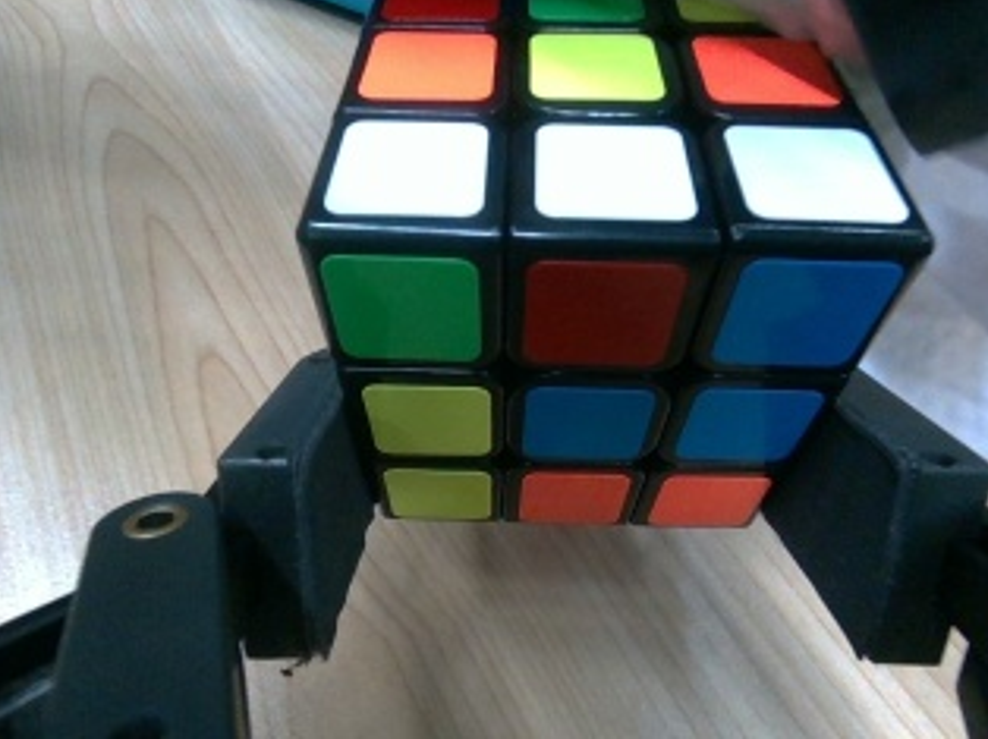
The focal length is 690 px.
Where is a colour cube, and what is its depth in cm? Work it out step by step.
Location: (602, 253)
Edge pixels: (299, 247), (916, 261)
Apparent size = √((916 − 299)² + (261 − 247)²) = 617 px
Actual size ≈ 5.2 cm
Depth = focal length × actual size / apparent size = 690 × 5.2 / 617 = 5.8 cm
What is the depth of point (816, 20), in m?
0.07
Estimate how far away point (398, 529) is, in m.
0.14
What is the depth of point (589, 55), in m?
0.07
